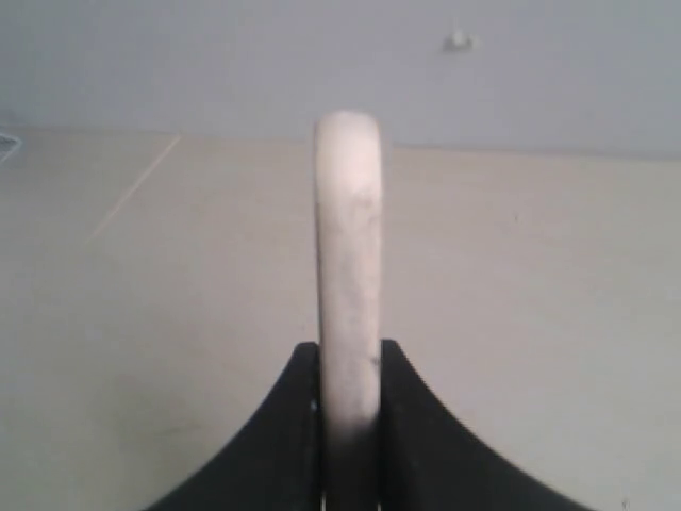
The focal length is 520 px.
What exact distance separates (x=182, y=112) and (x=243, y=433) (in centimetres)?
72.4

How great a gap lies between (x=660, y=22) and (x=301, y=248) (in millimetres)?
347

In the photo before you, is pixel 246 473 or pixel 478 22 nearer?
pixel 246 473

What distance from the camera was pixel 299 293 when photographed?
496 millimetres

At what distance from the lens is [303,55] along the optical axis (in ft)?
1.674

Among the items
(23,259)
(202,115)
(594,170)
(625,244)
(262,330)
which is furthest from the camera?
(23,259)

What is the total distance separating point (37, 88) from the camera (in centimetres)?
96.2

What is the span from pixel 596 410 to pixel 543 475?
51 millimetres

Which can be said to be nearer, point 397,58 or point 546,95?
point 546,95

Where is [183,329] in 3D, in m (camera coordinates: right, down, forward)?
(-0.159, 0.096, 0.540)

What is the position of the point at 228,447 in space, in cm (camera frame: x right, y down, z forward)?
(-1.6, 3.1, 7.8)

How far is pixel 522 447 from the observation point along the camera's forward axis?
32.6 cm

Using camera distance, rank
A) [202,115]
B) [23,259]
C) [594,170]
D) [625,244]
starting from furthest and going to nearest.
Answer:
1. [23,259]
2. [202,115]
3. [594,170]
4. [625,244]

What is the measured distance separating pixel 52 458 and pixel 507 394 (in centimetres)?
43.6

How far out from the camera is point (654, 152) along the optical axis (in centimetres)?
39.9

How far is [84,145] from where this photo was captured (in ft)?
3.218

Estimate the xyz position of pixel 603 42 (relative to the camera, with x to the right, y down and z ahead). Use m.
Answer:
(0.172, -0.126, 0.344)

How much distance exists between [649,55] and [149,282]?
534 mm

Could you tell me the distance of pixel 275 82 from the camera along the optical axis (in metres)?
0.571

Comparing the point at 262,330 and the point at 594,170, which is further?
the point at 262,330

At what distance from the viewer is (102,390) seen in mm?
540

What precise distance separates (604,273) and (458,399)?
136 millimetres

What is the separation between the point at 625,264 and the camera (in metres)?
0.368
